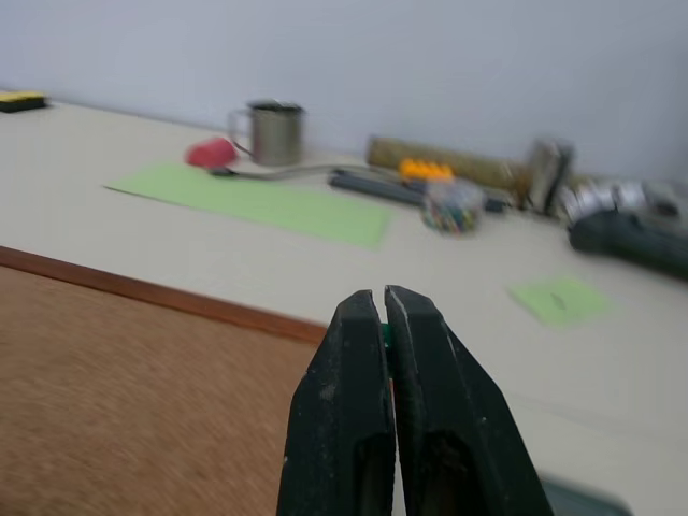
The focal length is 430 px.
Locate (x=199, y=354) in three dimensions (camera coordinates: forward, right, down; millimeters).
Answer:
(238, -78, 54)

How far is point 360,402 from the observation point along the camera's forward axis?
6.2cm

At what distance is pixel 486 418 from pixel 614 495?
0.20m

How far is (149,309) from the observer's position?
0.27 m

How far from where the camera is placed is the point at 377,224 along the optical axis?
17.44 inches

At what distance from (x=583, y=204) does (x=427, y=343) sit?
521 millimetres

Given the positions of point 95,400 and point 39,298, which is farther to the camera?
point 39,298

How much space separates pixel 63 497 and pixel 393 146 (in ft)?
1.74

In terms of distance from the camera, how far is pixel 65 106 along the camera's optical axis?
2.348ft

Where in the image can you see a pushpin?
(385, 334)

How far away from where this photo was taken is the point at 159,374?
22.3 centimetres

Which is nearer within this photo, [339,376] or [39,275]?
[339,376]

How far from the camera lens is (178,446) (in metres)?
0.19

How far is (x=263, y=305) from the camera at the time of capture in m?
0.29

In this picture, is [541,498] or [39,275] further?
[39,275]

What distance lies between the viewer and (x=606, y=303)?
0.36m

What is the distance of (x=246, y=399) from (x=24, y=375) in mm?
114

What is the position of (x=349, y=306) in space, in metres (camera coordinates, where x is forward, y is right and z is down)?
(0.085, 0.002, 0.010)
